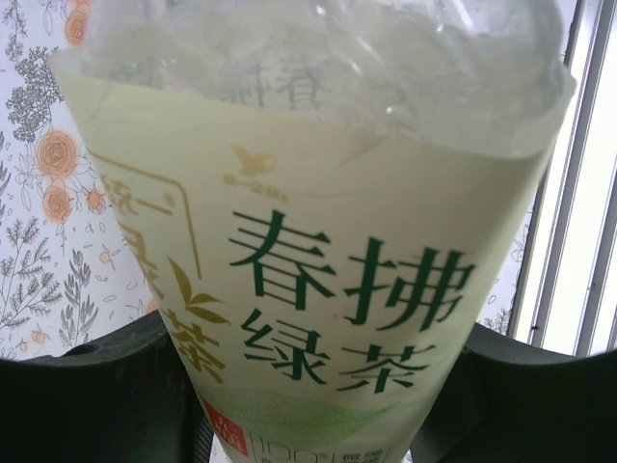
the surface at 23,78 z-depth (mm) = 323
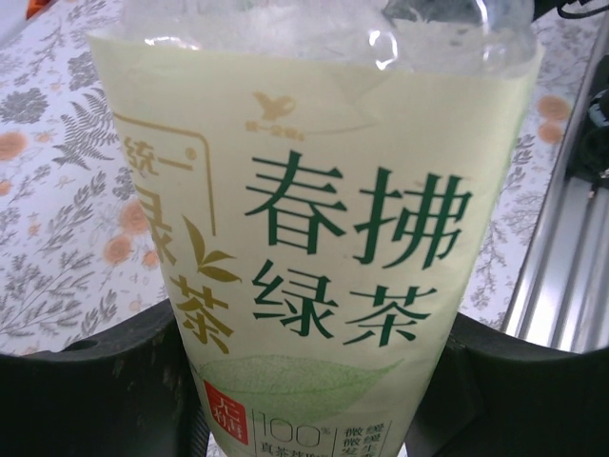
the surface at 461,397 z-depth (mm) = 68
